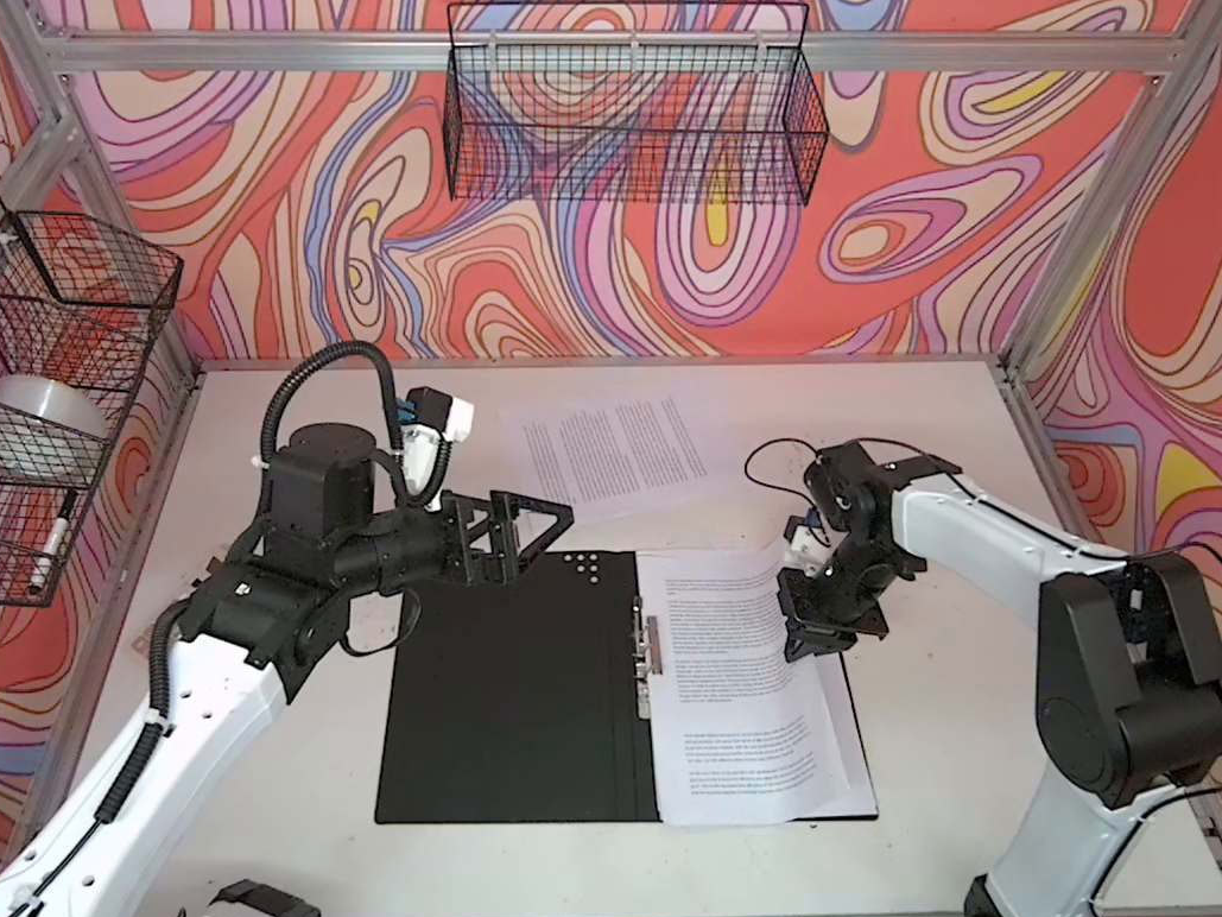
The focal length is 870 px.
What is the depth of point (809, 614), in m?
0.822
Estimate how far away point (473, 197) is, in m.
1.087
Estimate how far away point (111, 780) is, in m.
0.448
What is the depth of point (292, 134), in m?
1.011
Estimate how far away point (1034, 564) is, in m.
0.557
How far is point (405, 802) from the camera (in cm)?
85.3
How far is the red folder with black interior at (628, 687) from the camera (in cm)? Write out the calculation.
Edges: (628, 551), (628, 823)
Physical size ~ 30.2 cm
Size in the image = 823 - 551 = 272 px
Distance from the camera = focal length * physical size / size in the image = 870 * 30.2 / 272 = 96.6 cm
